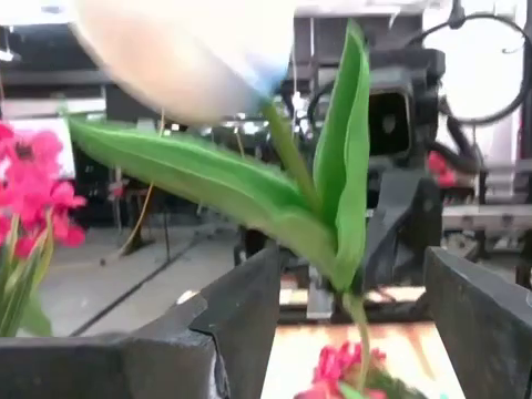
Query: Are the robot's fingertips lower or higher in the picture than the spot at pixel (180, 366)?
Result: In the picture, the robot's fingertips appear higher than the spot at pixel (180, 366).
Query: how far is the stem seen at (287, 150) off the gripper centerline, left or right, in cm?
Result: 1.9 centimeters left, more or less.
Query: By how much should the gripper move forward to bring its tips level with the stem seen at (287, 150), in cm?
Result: It's 0.6 centimeters.
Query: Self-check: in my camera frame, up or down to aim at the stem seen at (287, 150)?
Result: Move up in the image.
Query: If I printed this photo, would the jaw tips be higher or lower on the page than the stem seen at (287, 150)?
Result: In the photo, the jaw tips appear lower than the stem seen at (287, 150).
